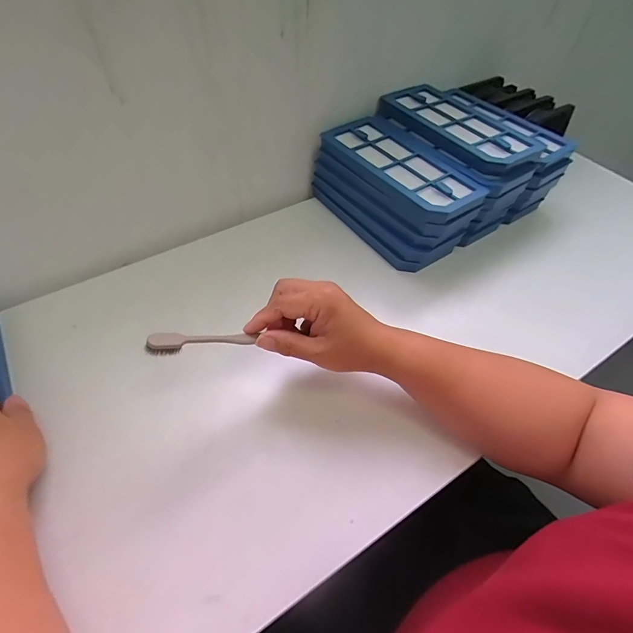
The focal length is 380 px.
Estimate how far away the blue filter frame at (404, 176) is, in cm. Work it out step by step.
Endpoints: (341, 125), (460, 217)
Real size ≈ 18.3 cm
Apparent size = sqrt((460 - 341)^2 + (217 - 125)^2) = 150 px
Distance from the camera = focal length * real size / apparent size = 380 * 18.3 / 150 = 46.4 cm
